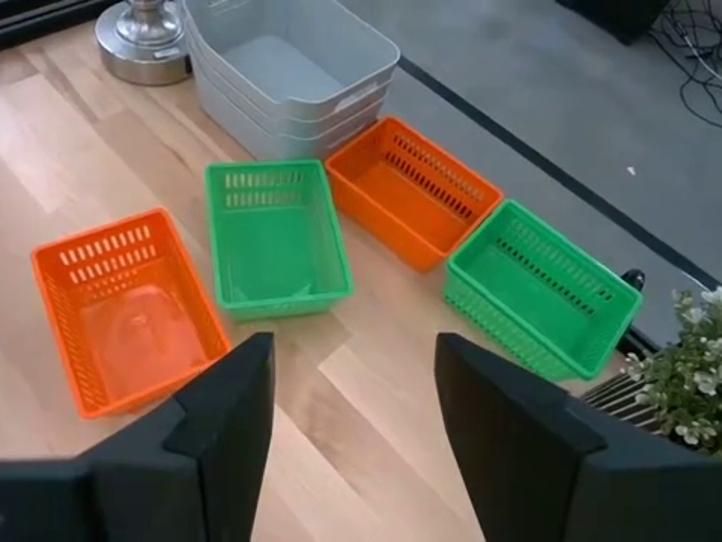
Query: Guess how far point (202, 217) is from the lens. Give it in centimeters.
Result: 48.6 cm.
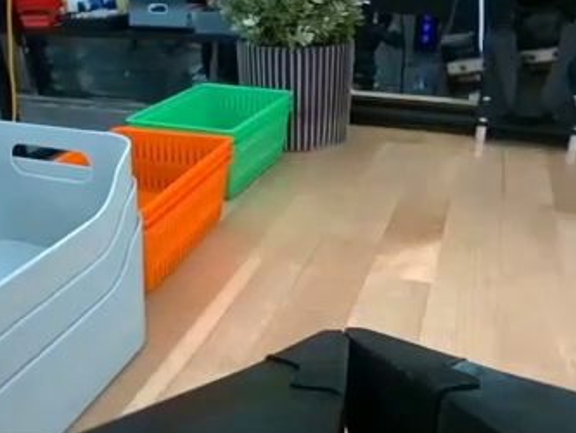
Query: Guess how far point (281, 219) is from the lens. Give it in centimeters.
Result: 51.3 cm.
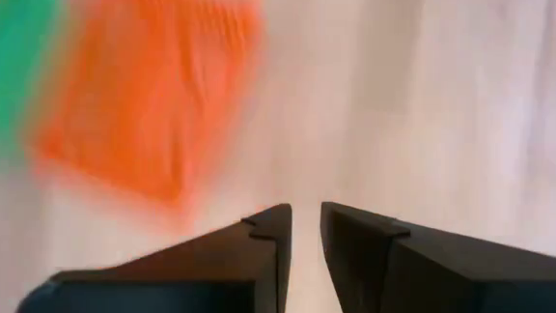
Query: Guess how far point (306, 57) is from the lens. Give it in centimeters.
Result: 23.5 cm.
